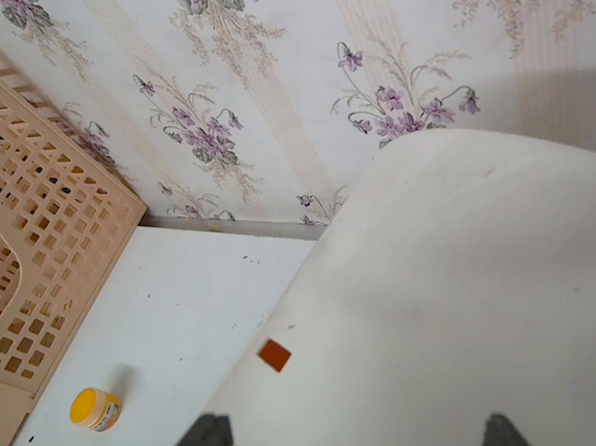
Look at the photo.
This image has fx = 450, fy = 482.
am i right that the spot at (490, 48) is further from camera than the spot at (220, 401)
(yes/no)
Answer:
yes
Of the spot at (334, 132) and the spot at (103, 74), which one is farther from the camera?
Answer:
the spot at (103, 74)
How far off is the spot at (311, 129) from whoever took this picture?
Answer:
approx. 41.4 cm
Need depth of the spot at (229, 298) from the camera.
Answer:
approx. 51.8 cm
At what distance from the camera does the spot at (121, 152) appear?
Answer:
approx. 58.8 cm
